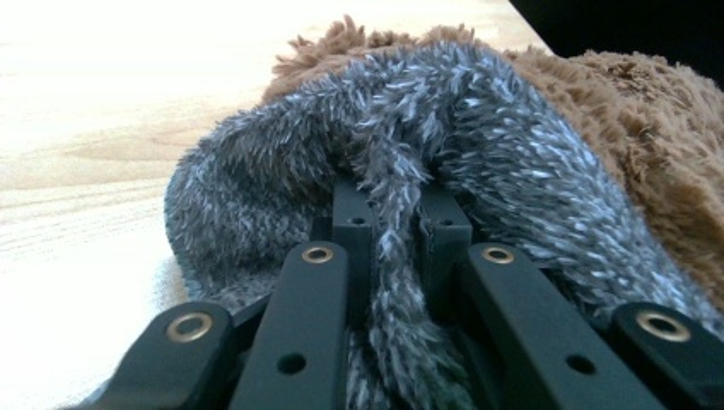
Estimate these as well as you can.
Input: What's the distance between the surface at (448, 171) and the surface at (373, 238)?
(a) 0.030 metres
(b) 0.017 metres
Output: (a) 0.030 metres
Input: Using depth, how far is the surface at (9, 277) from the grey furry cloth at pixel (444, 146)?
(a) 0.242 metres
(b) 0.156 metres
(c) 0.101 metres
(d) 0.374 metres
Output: (b) 0.156 metres
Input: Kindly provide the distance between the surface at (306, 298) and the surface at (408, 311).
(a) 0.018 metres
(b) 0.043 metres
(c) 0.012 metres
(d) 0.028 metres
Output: (d) 0.028 metres
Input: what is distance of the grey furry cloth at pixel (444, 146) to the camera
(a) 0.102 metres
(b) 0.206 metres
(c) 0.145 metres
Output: (a) 0.102 metres
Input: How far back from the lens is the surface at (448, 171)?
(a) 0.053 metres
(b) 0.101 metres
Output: (b) 0.101 metres
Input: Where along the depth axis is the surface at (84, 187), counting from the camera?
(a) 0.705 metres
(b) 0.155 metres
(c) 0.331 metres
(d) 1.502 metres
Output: (b) 0.155 metres
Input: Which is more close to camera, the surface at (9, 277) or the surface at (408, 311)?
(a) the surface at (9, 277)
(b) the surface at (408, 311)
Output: (b) the surface at (408, 311)
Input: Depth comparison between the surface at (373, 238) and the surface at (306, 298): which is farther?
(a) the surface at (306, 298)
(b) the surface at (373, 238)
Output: (b) the surface at (373, 238)
